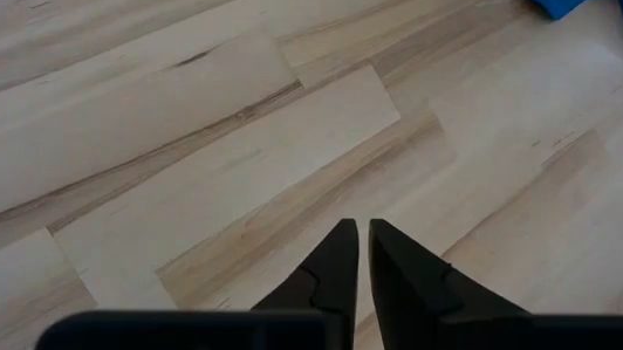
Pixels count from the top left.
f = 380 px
[INFO] deeper object, the spot at <192, 280> vs the spot at <358, 4>: The spot at <358, 4>.
[INFO] larger camera distance the spot at <207, 110> or the spot at <573, 248>: The spot at <573, 248>.
[INFO] lens-to-spot at <308, 128> distance: 0.234 m.
[INFO] real distance the spot at <192, 280> to the spot at <358, 4>: 0.201 m.
[INFO] distance camera to the spot at <166, 301>: 0.206 m.
[INFO] the spot at <31, 63> camera distance: 0.194 m.
[INFO] Euclidean distance the spot at <31, 63> to the spot at <166, 301>: 0.139 m.
